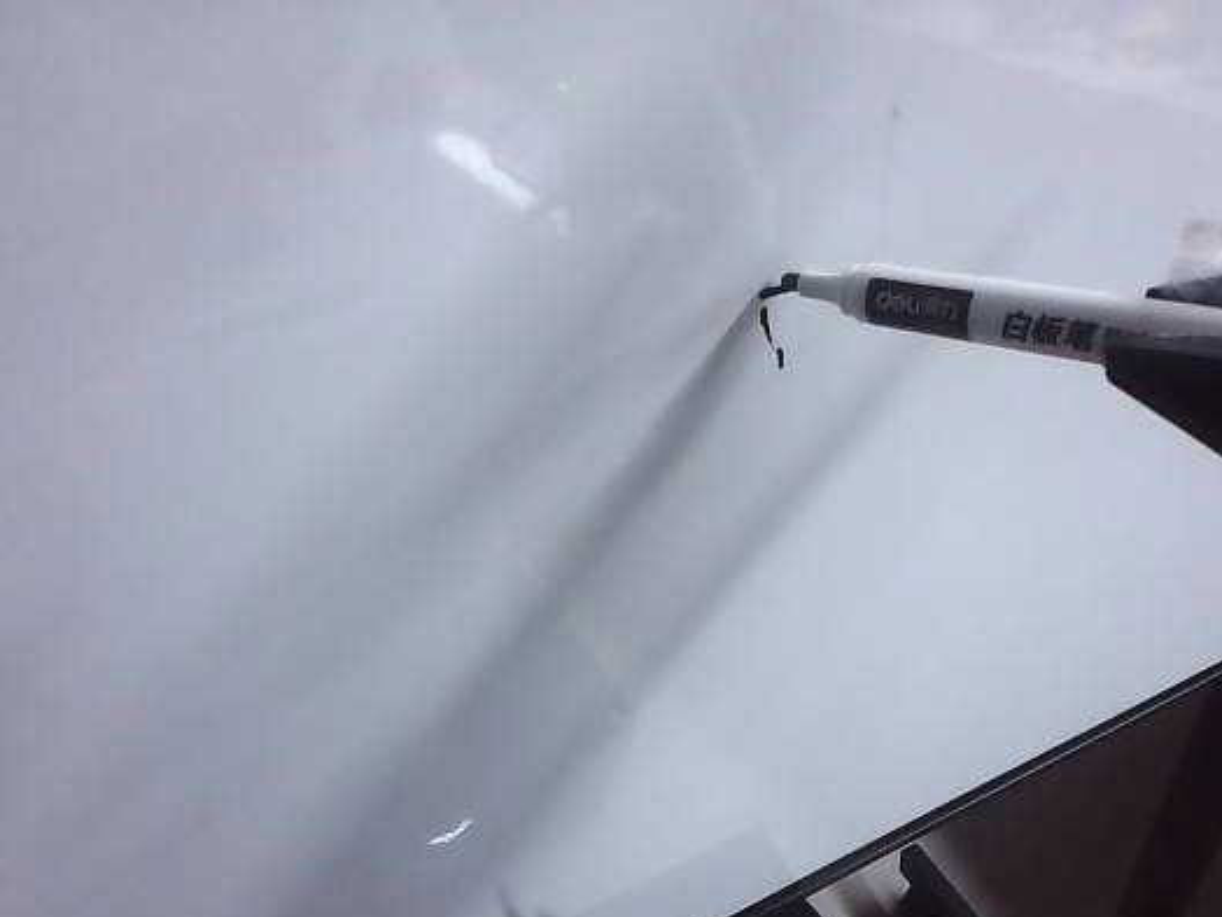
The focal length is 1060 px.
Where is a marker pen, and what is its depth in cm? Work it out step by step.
Position in the image: (1050, 320)
Edge pixels: (1037, 350), (1045, 285)
Size in the image = √((1045 − 1037)² + (350 − 285)²) = 65 px
Actual size ≈ 1.4 cm
Distance = focal length × actual size ÷ size in the image = 1060 × 1.4 ÷ 65 = 22.8 cm
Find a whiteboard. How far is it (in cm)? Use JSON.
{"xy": [406, 565], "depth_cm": 28.6}
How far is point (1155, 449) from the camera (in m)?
0.439
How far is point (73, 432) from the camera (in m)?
0.224
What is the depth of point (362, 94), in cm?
21.5
